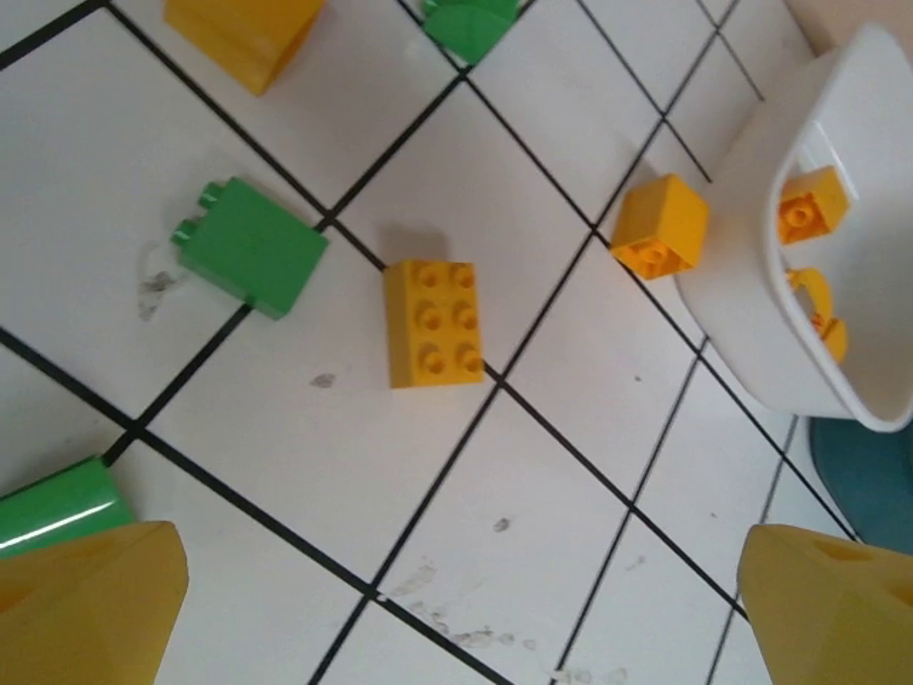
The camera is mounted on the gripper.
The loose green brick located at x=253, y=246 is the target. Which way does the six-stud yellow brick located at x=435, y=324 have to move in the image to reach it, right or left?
left
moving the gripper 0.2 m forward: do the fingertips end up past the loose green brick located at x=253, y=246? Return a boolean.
true
